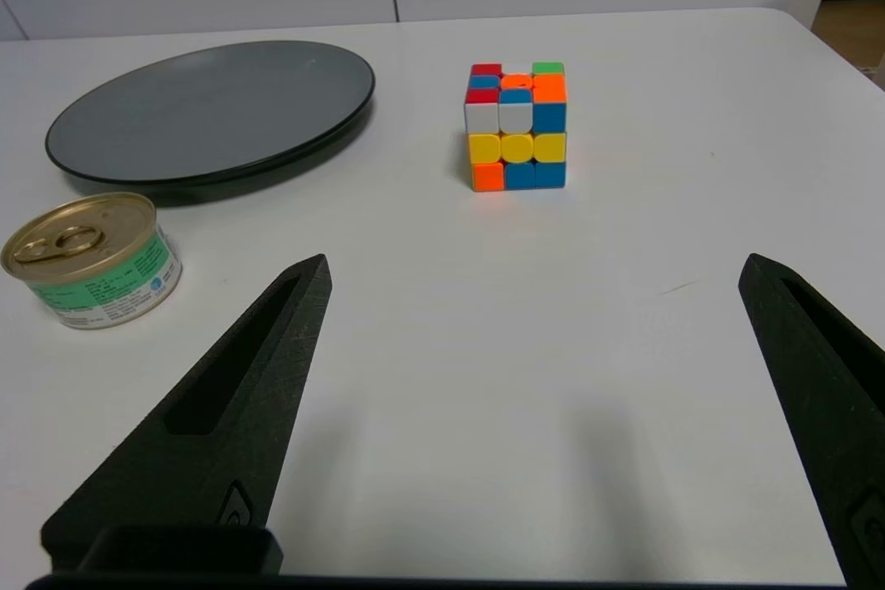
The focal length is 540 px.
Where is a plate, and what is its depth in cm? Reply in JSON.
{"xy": [222, 111], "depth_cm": 44.1}
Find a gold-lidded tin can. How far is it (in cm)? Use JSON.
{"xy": [89, 255], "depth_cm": 26.1}
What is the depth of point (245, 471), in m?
0.088
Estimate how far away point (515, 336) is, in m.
0.264
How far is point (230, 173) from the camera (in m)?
0.338
